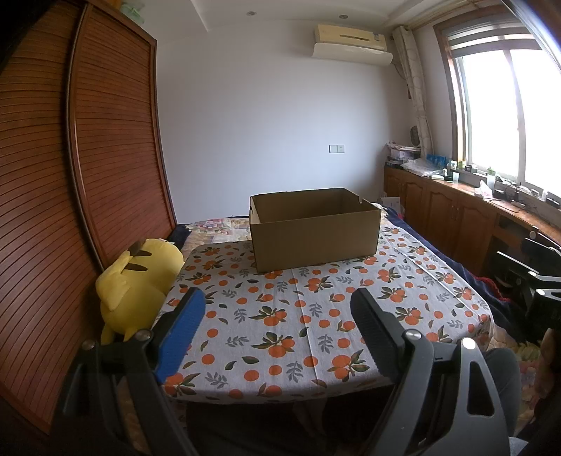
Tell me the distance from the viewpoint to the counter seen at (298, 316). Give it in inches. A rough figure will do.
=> 14 inches.
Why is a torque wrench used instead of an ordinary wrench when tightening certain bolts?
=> A torque wrench allows a bolt to be tightened to a specified torque, which helps to prevent both overtightening and undertightening.
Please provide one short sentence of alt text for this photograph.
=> Dark gripper jaws face a bed with a fruit-patterned cover in a bright room with wooden furniture.
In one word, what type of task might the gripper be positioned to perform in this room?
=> Manipulation
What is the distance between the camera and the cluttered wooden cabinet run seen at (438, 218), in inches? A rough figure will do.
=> 56 inches.
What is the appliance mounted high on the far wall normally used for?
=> Cooling or heating room air
